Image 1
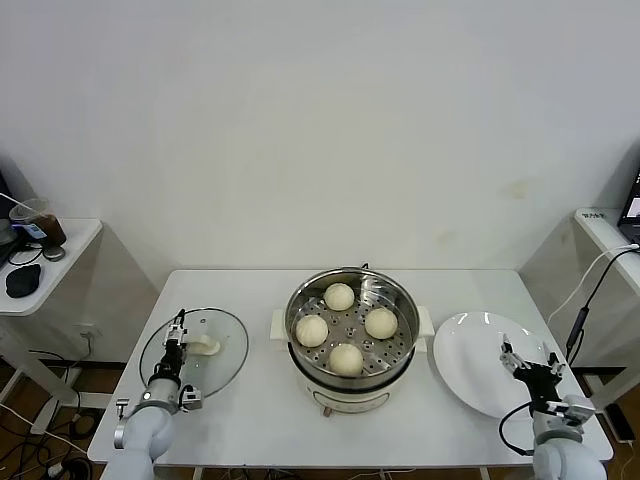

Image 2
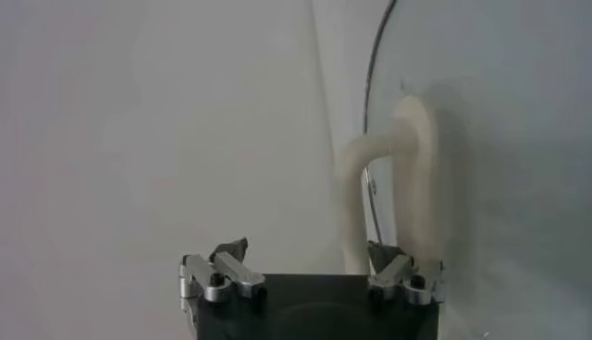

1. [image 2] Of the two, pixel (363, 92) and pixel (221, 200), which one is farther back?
Pixel (221, 200)
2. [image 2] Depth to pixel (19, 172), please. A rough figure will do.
464 mm
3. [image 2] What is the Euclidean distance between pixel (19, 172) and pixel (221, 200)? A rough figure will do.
308 mm
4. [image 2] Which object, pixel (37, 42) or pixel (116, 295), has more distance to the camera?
Pixel (116, 295)
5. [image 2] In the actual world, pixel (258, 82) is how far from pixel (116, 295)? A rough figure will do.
436 mm
